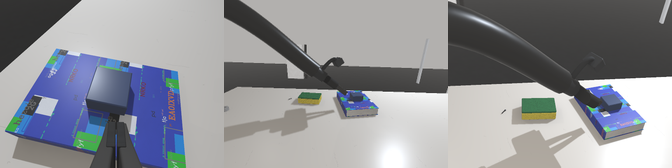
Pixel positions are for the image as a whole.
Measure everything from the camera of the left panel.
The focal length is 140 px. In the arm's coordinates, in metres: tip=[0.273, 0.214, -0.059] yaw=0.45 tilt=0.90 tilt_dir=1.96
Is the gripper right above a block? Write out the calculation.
Block: pixel (109, 91)
Where the gripper would land if it went straight down: (113, 140)
Gap right in the picture ≈ -0.006 m
Gap up in the picture ≈ 0.047 m
Picture right, in the arm's axes = (cos(yaw), sin(yaw)) = (cos(0.45), sin(0.45)) = (0.900, 0.435)
Picture up, in the arm's axes = (-sin(yaw), cos(yaw)) = (-0.435, 0.900)
Move = gap right · picture right + gap up · picture up = -0.006 · (0.900, 0.435) + 0.047 · (-0.435, 0.900) = (-0.026, 0.040) m
Target = tip + move = (0.273, 0.214) + (-0.026, 0.040) = (0.247, 0.254) m
Length of the move = √((-0.026)² + 0.040²) = 0.048 m
Lined up (within 0.02 m)? 0.048 ≥ 0.02, so no
